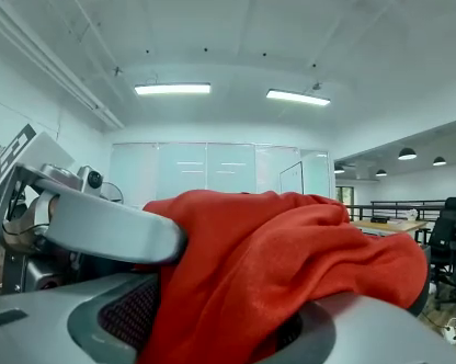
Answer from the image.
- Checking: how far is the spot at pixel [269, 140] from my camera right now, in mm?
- 4051 mm
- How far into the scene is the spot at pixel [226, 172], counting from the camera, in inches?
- 149.3 in
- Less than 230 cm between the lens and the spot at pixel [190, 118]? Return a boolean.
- False
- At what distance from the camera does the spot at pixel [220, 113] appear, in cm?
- 389.1 cm
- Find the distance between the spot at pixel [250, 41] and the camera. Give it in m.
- 2.483 m
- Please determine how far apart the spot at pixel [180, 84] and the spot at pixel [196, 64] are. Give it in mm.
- 817 mm
